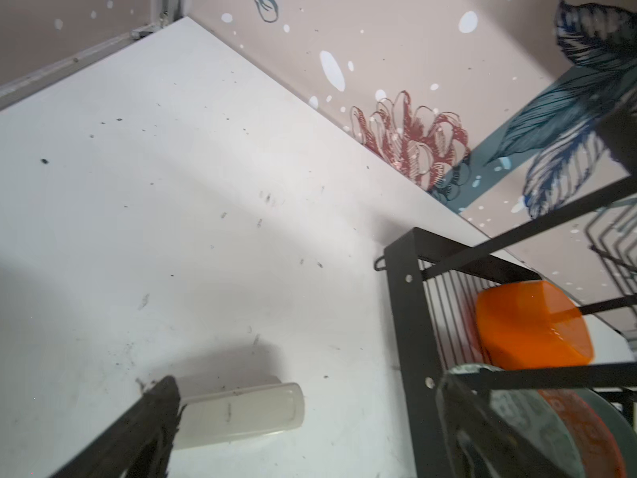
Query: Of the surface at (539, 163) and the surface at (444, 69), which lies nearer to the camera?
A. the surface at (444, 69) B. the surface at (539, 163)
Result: A
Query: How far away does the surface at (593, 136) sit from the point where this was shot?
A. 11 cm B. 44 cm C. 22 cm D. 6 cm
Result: B
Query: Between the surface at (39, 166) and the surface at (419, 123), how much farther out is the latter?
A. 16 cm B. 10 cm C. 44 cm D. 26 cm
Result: D
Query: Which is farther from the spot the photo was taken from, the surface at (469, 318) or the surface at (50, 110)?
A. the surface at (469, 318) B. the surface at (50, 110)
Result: A
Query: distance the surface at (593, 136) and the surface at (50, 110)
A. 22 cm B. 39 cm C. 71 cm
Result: C
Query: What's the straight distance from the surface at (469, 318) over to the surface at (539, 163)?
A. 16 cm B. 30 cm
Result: B
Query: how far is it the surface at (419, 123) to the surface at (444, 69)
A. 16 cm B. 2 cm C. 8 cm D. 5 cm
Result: C
